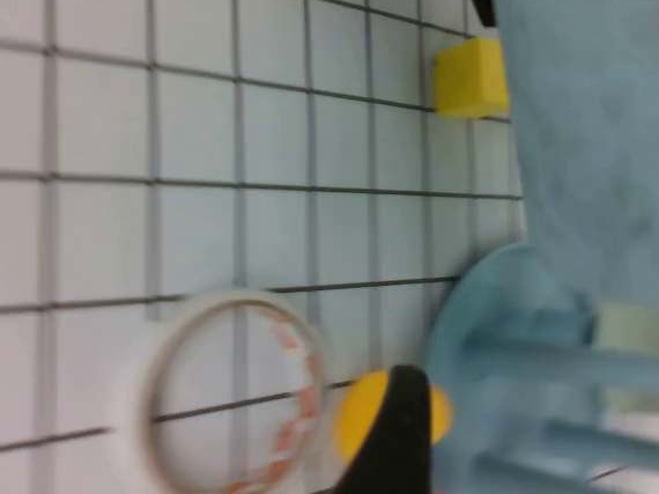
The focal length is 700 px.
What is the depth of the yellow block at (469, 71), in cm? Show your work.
Physical span ≈ 4.1 cm
Edge pixels: (467, 41), (473, 117)
Span in pixels = sqrt((473 - 467)^2 + (117 - 41)^2) = 76 px
Depth = focal length * physical span / span in pixels = 700 * 4.1 / 76 = 37.8 cm
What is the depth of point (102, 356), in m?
0.258
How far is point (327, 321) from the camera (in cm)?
32.4
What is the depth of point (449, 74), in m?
0.376
